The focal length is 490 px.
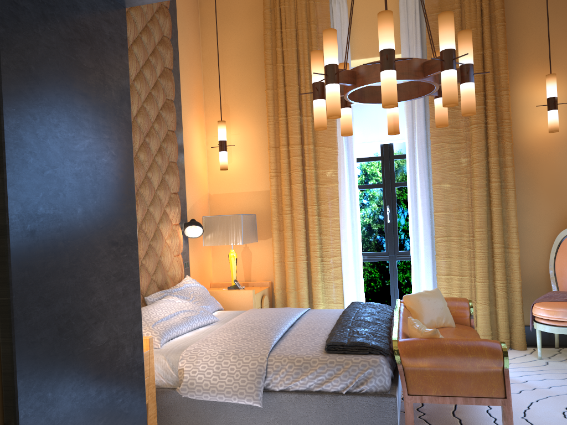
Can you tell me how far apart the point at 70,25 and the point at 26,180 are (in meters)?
0.51

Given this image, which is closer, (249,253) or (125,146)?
(125,146)

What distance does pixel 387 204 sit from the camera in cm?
534

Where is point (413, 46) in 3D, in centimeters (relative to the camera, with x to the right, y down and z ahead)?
(130, -176, 490)

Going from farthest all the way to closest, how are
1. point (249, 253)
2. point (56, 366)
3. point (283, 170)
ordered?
point (249, 253)
point (283, 170)
point (56, 366)

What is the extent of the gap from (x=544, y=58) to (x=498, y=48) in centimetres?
49

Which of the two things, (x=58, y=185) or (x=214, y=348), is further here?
(x=214, y=348)

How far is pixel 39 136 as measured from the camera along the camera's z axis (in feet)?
4.22

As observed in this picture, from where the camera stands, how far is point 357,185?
5.12 metres

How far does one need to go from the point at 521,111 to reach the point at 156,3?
3598 millimetres

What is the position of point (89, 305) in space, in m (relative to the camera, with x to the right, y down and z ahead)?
(-0.57, 0.25, 1.45)

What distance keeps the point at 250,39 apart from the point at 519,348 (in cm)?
422

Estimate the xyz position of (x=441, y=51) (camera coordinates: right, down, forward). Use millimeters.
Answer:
(908, -990, 2830)

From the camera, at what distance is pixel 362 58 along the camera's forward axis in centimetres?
516

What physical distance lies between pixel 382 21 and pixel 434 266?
2.87 m

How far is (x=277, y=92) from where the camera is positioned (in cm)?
523

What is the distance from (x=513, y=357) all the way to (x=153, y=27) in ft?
14.3

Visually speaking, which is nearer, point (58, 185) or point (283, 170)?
point (58, 185)

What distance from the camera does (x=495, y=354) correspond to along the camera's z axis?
2682 mm

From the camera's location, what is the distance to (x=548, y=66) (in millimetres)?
4732

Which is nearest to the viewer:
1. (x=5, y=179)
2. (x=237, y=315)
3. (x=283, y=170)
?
(x=5, y=179)

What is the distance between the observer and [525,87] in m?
4.79

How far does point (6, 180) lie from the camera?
46.2 inches
